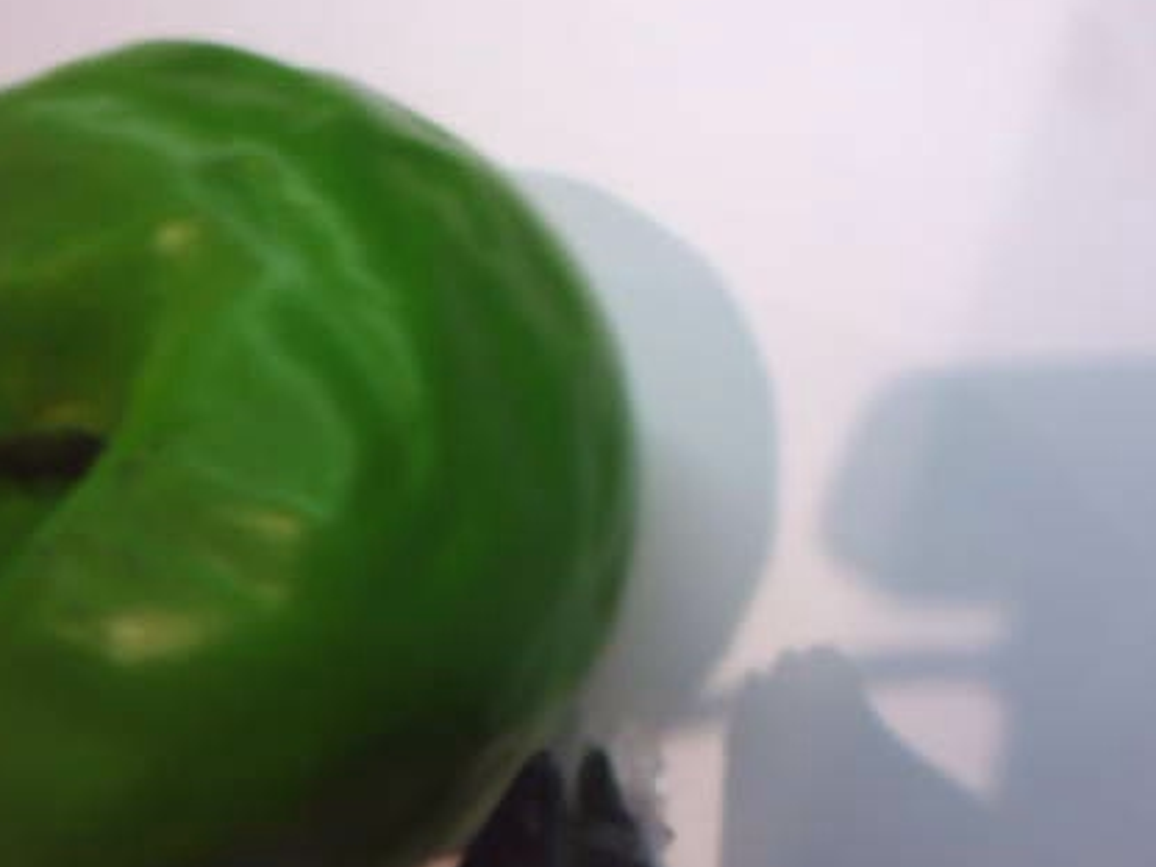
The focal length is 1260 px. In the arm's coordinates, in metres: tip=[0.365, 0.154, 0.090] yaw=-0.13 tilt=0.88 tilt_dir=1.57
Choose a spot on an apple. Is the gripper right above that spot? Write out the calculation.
Apple: at (182, 515)
Going straight down, the gripper lands at: (688, 755)
Offset right in the picture ≈ -0.023 m
Offset up in the picture ≈ 0.016 m
Picture right, in the arm's axes = (cos(yaw), sin(yaw)) = (cos(-0.13), sin(-0.13)) = (0.992, -0.130)
Picture up, in the arm's axes = (-sin(yaw), cos(yaw)) = (0.130, 0.992)
Move = offset right × picture right + offset up × picture up = -0.023 × (0.992, -0.130) + 0.016 × (0.130, 0.992) = (-0.021, 0.019) m
Goal = tip + move = (0.365, 0.154) + (-0.021, 0.019) = (0.344, 0.173) m
Distance to move = √((-0.021)² + 0.019²) = 0.028 m
Lined up (within 0.02 m)? 0.028 ≥ 0.02, so no
